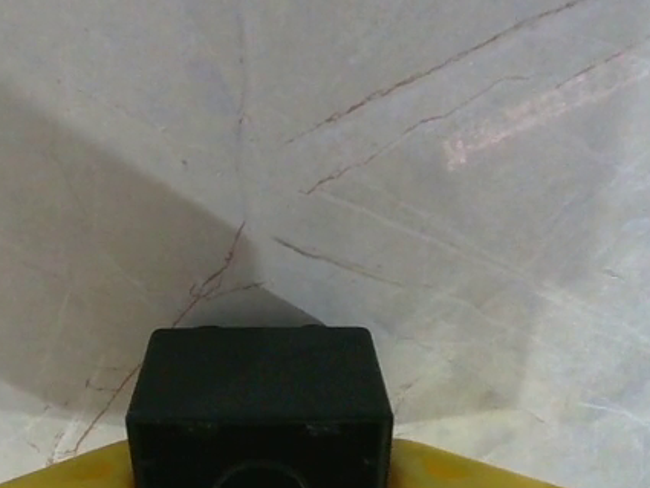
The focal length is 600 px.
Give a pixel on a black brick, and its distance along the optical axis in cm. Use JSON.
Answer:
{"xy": [259, 471], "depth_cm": 7.7}

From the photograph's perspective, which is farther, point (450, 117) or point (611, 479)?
point (611, 479)

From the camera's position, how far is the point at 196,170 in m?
0.082

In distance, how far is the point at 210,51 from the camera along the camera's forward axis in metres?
0.075

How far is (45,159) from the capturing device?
0.079 m

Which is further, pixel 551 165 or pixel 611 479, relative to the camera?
pixel 611 479

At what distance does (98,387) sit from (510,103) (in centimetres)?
7.6

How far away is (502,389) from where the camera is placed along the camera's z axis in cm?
10.2

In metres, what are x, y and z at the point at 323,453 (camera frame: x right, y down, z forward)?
(0.000, 0.027, 0.076)

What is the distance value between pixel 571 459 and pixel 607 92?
0.064 metres

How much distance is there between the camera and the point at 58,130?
0.253ft

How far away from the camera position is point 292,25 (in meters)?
0.075

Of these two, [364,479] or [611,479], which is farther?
[611,479]

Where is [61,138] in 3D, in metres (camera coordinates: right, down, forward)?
(-0.035, -0.014, 0.078)

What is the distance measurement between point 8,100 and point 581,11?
0.074 m

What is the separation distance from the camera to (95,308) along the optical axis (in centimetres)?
8.9

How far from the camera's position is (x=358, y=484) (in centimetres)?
7.9

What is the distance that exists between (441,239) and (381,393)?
2.5cm
